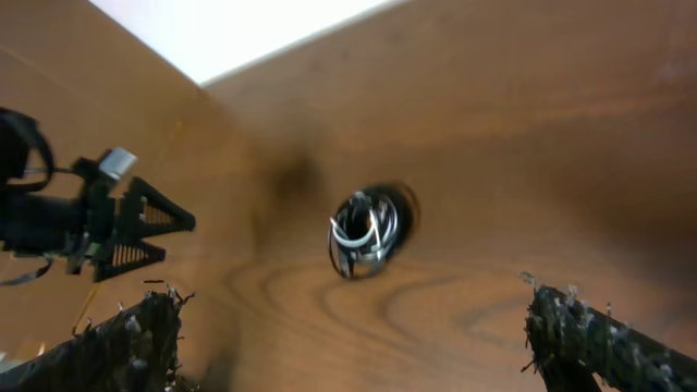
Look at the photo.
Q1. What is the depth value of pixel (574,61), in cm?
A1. around 40.6 cm

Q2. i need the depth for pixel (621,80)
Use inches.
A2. around 14.4 in

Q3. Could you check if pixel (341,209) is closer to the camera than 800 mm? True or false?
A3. true

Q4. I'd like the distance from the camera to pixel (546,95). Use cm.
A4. around 40.7 cm

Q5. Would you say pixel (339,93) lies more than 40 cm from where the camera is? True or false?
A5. true

